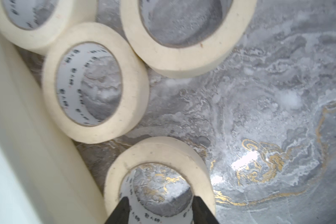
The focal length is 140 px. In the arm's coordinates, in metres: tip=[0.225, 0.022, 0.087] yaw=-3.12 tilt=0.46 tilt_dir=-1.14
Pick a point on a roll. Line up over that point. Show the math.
Roll: pixel (158, 151)
Going straight down, the gripper lands at: (175, 166)
Error right in the image: about -0.012 m
Error up in the image: about 0.024 m
Image right, in the arm's axes = (cos(yaw), sin(yaw)) = (cos(-3.12), sin(-3.12)) = (-1.000, -0.022)
Image up, in the arm's axes = (-sin(yaw), cos(yaw)) = (0.022, -1.000)
Move = error right * image right + error up * image up = -0.012 * (-1.000, -0.022) + 0.024 * (0.022, -1.000) = (0.013, -0.024) m
Goal = tip + move = (0.225, 0.022) + (0.013, -0.024) = (0.238, -0.002) m
Length of the move = sqrt(0.013^2 + (-0.024)^2) = 0.027 m
Lined up before moving (within 0.02 m)? 0.027 >= 0.02, so no
